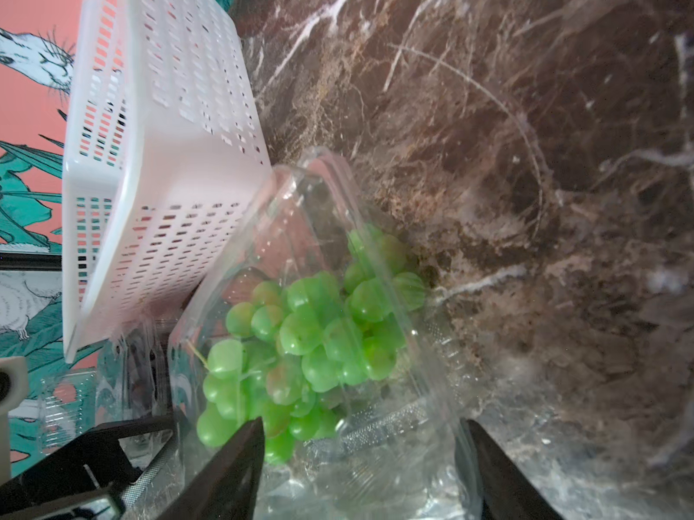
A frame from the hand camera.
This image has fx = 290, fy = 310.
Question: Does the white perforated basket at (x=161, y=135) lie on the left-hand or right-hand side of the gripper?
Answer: left

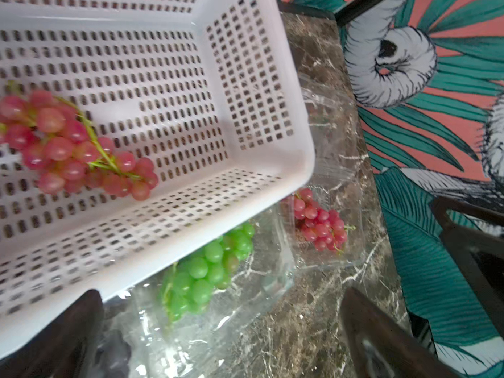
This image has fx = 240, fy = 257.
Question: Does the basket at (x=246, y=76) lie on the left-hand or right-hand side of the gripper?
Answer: right

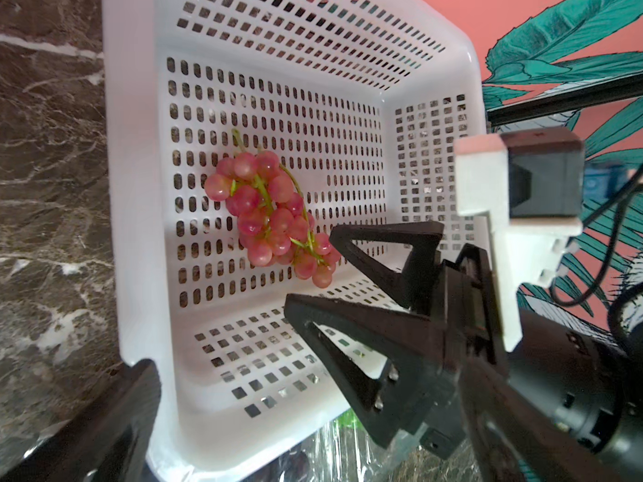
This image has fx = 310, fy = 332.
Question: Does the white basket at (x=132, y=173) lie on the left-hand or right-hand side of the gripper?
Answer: left

